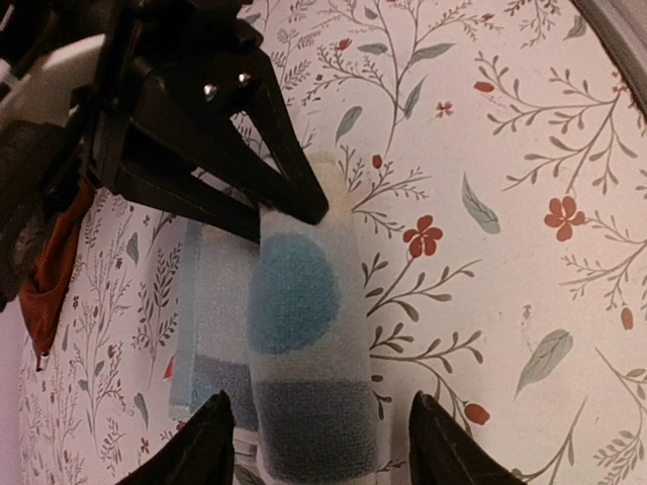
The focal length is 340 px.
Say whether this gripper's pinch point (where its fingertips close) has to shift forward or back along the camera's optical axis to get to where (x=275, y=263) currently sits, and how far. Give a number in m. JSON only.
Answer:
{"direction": "forward", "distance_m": 0.023}

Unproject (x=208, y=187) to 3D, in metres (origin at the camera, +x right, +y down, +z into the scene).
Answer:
(-0.045, -0.020, 0.133)

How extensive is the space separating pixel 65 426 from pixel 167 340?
8.52 inches

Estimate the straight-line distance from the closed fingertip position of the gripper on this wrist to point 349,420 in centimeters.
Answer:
1.0

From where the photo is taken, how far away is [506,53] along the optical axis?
0.496 feet

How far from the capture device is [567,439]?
90 millimetres

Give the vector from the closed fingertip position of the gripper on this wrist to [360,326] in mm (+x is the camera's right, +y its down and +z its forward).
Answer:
(13, -21, 21)

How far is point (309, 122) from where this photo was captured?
204 millimetres

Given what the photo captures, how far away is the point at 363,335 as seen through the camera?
0.115 meters

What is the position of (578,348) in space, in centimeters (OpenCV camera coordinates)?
(9.7, 4.1, 10.0)

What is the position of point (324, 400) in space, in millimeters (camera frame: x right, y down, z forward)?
(1, 49, 96)

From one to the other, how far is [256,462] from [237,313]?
7.9 centimetres

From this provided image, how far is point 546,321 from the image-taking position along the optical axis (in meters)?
0.110

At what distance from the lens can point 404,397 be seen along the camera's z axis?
0.418ft

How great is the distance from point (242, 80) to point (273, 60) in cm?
14.6

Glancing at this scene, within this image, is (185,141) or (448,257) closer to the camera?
(185,141)

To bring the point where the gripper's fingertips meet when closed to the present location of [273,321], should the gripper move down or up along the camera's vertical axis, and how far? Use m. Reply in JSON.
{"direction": "up", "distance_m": 0.025}

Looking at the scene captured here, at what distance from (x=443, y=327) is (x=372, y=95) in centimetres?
13.3

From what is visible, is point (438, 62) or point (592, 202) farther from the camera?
point (438, 62)

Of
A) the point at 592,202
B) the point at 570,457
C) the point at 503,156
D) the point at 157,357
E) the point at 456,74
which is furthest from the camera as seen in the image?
the point at 157,357

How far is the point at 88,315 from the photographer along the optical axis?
0.276 m

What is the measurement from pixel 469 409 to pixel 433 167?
108 millimetres

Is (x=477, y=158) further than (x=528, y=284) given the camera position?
Yes

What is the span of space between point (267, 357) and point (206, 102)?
0.087m

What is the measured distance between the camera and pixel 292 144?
0.137m

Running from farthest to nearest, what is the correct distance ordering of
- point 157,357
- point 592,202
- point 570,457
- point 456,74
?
1. point 157,357
2. point 456,74
3. point 592,202
4. point 570,457

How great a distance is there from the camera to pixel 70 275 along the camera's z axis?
323 millimetres
